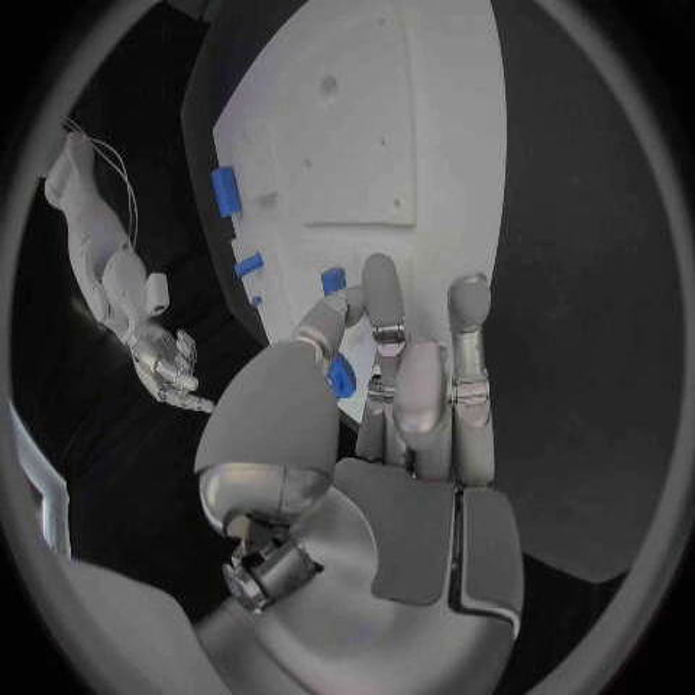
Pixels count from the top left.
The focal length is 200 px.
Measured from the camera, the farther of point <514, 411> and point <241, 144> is point <241, 144>.
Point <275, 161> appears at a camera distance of 0.16 m.
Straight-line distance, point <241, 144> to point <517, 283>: 0.29 m.
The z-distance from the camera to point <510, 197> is 0.07 m.
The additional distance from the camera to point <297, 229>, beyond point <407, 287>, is 0.05 m.
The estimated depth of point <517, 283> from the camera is 0.09 m.
